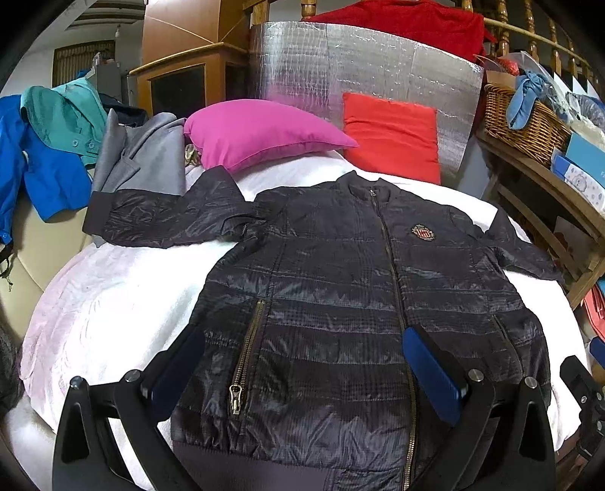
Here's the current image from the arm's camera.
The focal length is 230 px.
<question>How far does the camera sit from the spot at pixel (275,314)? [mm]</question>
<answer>266 millimeters</answer>
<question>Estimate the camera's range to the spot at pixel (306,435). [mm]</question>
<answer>155 millimeters</answer>
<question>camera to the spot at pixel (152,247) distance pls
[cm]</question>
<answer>36.9 centimeters</answer>
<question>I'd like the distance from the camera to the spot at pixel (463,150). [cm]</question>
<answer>79.9 centimeters</answer>
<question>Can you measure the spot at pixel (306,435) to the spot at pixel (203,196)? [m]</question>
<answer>0.417 meters</answer>
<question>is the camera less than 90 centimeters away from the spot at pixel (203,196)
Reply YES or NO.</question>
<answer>YES</answer>
